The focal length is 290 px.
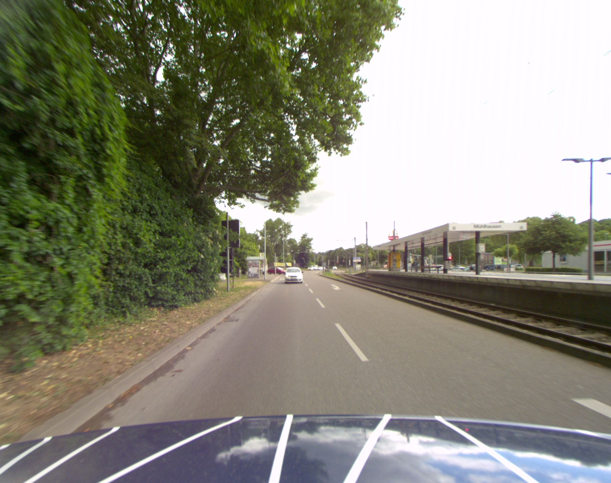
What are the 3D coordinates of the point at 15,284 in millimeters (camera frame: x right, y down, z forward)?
(-3423, 502, 3190)

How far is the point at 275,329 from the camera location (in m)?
7.56

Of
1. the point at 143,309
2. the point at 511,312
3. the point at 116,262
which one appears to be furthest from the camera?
the point at 511,312

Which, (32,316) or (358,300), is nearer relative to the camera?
(32,316)

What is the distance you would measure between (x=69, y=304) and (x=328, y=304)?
30.5ft

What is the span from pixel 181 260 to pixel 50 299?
17.7 feet

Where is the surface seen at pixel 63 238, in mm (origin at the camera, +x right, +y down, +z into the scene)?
(-3368, -32, 3864)

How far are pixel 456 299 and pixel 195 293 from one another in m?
12.4

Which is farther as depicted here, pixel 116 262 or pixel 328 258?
pixel 328 258

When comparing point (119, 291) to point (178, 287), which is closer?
point (119, 291)

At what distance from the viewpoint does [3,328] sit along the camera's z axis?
3.25 meters

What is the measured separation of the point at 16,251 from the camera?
3224 millimetres

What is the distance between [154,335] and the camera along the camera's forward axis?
6.05 meters

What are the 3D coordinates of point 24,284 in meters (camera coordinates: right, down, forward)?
(-3.47, 0.52, 3.35)

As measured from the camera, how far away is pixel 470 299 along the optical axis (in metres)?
14.2

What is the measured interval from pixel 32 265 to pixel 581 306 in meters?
12.7

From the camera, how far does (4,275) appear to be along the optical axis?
3.29 meters

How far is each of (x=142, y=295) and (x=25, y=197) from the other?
14.1 feet

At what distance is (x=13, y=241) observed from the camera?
3.48 meters

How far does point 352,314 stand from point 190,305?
19.3ft

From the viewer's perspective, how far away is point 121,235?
276 inches

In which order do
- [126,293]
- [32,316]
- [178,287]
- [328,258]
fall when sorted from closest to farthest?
[32,316] → [126,293] → [178,287] → [328,258]

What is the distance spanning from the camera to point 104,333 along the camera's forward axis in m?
5.85
